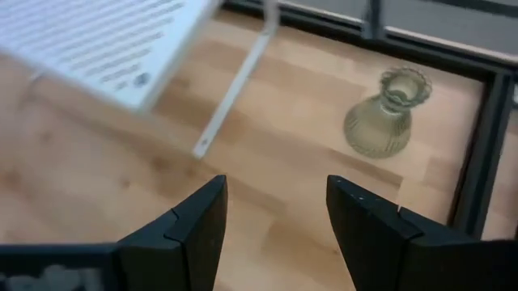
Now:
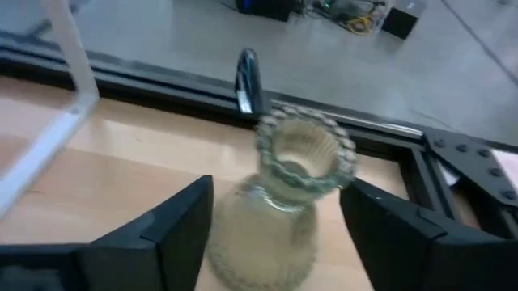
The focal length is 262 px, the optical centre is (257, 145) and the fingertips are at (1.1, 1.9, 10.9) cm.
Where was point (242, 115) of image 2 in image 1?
[365, 40]
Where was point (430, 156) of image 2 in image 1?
[511, 80]
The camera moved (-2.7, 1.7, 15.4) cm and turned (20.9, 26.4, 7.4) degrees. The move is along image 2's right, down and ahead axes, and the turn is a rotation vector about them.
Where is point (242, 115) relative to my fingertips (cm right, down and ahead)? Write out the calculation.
Same point in image 1: (365, 40)
Lens distortion: small
Without the rotation = (365, 40) rotated by (-20.9, -26.4, -7.4) degrees = (228, 141)
Disparity in y = 141 - 115 = 26 px
Pixels from centre = 141 - 145 = -4 px
Depth = (focal length · move down - pixels from centre · move ahead) / disparity = (262 · 1.7 - (-4) · 15.4) / 26 = (445.4 - (-61.6)) / 26 = 507 / 26 = 19.5 cm
Right of the camera = (x - centre x) · depth / focal length = (242 - 257) · 19.5 / 262 = -1.1 cm
Down from the camera = (y - centre y) · depth / focal length = (115 - 145) · 19.5 / 262 = -2.2 cm
From the fingertips = (right, down, depth) - fingertips = (-1.1, -2.2, 19.5) - (1.1, 1.9, 10.9) = (-2.2, -4.1, 8.6) cm
Between the fingers? no
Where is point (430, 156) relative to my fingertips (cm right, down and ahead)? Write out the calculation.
Same point in image 1: (511, 80)
Lens distortion: small
Without the rotation = (511, 80) rotated by (-20.9, -26.4, -7.4) degrees = (335, 165)
Disparity in x = 335 - 430 = -95 px
Pixels from centre = 335 - 257 = 78 px
Depth = (focal length · move right - pixels from centre · move ahead) / disparity = (262 · (-2.7) - 78 · 15.4) / (-95) = (-707.4 - 1201.2) / (-95) = -1908.6 / (-95) = 20.1 cm
Right of the camera = (x - centre x) · depth / focal length = (430 - 257) · 20.1 / 262 = 13.3 cm
Down from the camera = (y - centre y) · depth / focal length = (156 - 145) · 20.1 / 262 = 0.8 cm
From the fingertips = (right, down, depth) - fingertips = (13.3, 0.8, 20.1) - (1.1, 1.9, 10.9) = (12.2, -1.1, 9.2) cm
Between the fingers? no
